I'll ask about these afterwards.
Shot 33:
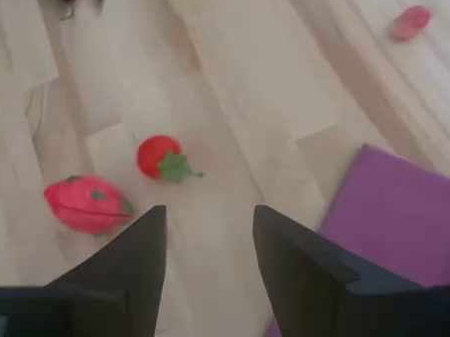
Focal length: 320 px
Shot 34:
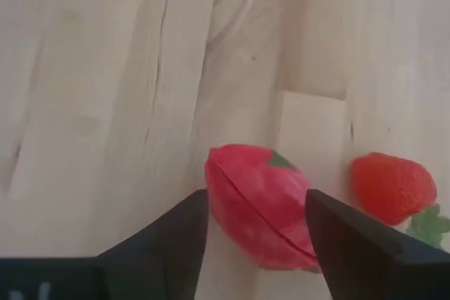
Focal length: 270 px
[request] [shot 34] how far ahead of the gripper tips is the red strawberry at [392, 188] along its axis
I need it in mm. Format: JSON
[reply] {"answer_mm": 23}
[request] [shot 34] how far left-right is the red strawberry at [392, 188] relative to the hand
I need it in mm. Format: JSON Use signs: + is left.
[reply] {"left_mm": -67}
